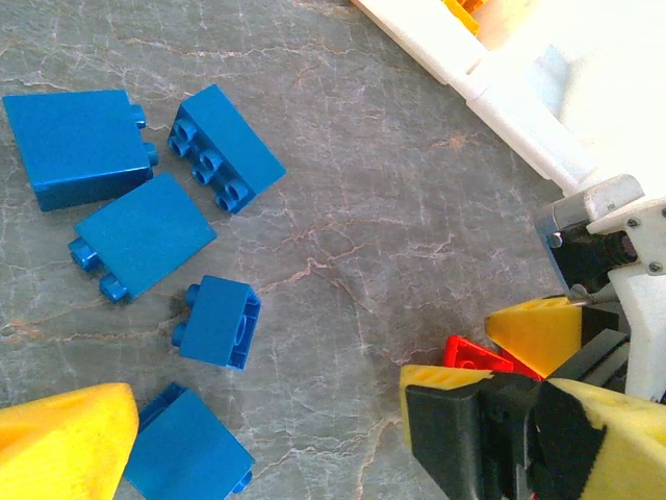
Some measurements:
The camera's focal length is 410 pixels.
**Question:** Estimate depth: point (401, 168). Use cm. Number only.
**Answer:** 25.9

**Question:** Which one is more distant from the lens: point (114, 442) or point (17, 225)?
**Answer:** point (17, 225)

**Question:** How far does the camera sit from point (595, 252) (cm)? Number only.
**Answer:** 13.8

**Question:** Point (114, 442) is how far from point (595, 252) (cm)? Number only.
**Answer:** 15.2

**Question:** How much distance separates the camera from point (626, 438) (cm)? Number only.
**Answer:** 6.5

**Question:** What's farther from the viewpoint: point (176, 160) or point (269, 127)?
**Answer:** point (269, 127)

